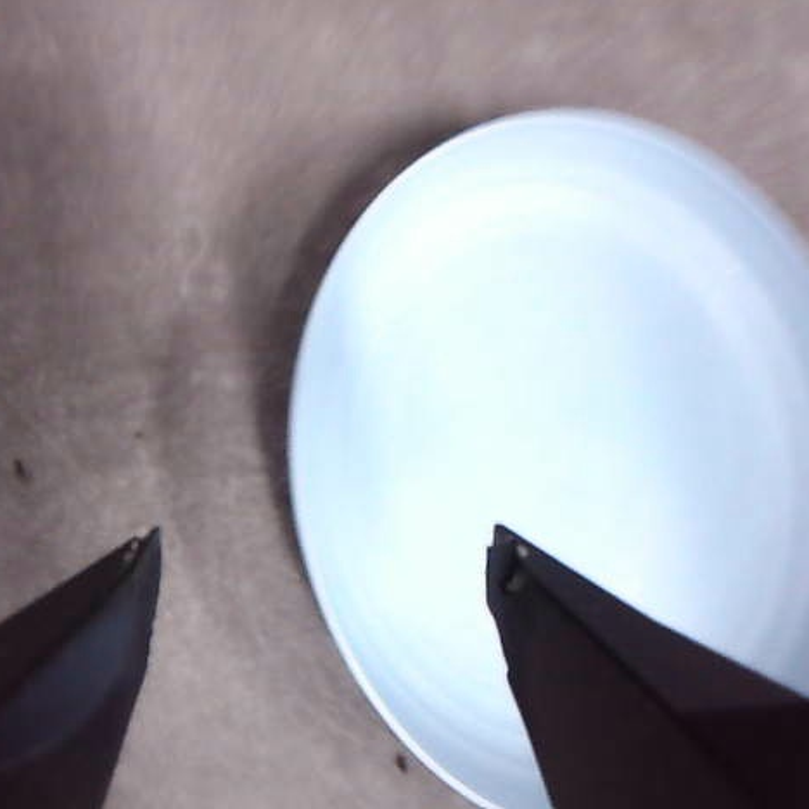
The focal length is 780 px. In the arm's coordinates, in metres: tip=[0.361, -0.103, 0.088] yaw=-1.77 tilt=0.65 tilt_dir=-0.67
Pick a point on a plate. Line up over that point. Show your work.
Plate: pixel (574, 337)
Spot straight below the gripper: (228, 557)
Error right in the picture ≈ 0.108 m
Error up in the picture ≈ 0.068 m
Picture right, in the arm's axes = (cos(yaw), sin(yaw)) = (cos(-1.77), sin(-1.77)) = (-0.198, -0.980)
Picture up, in the arm's axes = (-sin(yaw), cos(yaw)) = (0.980, -0.198)
Move = error right * picture right + error up * picture up = 0.108 * (-0.198, -0.980) + 0.068 * (0.980, -0.198) = (0.045, -0.119) m
Target = tip + move = (0.361, -0.103) + (0.045, -0.119) = (0.406, -0.222) m
Distance to move = sqrt(0.045^2 + (-0.119)^2) = 0.127 m
Lined up before moving (within 0.02 m)? 0.127 >= 0.02, so no
